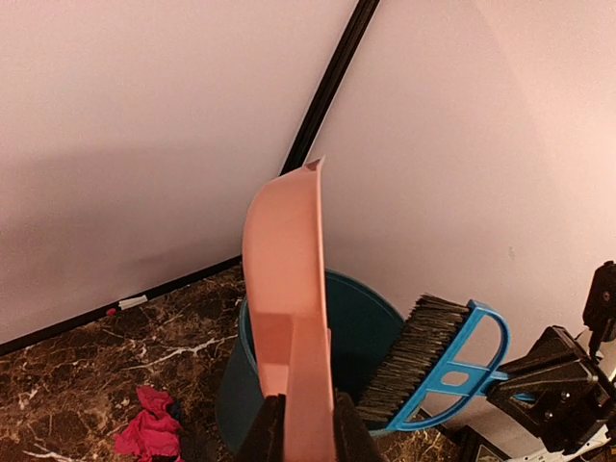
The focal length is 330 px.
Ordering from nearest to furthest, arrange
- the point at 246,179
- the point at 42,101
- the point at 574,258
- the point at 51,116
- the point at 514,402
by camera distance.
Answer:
the point at 514,402 < the point at 42,101 < the point at 51,116 < the point at 574,258 < the point at 246,179

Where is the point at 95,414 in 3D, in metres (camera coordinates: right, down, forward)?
(-0.314, 0.281, 0.388)

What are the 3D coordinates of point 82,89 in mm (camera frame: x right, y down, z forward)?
(-266, -175, 318)

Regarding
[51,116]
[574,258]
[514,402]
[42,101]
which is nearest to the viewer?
[514,402]

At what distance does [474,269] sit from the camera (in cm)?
58.7

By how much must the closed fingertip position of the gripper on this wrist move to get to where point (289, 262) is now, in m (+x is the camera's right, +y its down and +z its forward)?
(-0.006, -0.043, 0.031)

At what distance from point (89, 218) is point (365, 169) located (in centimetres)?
53.7

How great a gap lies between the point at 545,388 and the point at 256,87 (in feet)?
1.92

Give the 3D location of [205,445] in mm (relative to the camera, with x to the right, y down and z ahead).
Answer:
(-136, 308, 396)

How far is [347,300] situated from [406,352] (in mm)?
308

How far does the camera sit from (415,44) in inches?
21.76

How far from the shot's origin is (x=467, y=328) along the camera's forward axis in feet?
0.53

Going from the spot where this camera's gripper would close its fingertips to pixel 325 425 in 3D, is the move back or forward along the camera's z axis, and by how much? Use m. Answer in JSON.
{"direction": "back", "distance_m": 0.020}

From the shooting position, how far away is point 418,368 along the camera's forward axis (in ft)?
0.57

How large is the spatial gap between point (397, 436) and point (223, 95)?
2.385 feet

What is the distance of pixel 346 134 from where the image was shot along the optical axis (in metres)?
0.69

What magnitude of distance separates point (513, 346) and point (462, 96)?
51.1 cm

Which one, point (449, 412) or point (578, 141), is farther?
point (578, 141)

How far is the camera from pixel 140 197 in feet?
1.65

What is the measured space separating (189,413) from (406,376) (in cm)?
43.3

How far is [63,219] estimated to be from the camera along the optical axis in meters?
0.40

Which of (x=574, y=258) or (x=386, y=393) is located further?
(x=574, y=258)

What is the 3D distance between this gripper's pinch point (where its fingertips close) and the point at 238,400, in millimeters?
298

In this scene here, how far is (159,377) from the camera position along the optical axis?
0.49 m

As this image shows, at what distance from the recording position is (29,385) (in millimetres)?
360

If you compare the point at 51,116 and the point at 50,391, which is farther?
the point at 50,391

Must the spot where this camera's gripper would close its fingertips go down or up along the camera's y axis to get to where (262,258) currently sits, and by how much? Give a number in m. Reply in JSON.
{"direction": "up", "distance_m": 0.044}
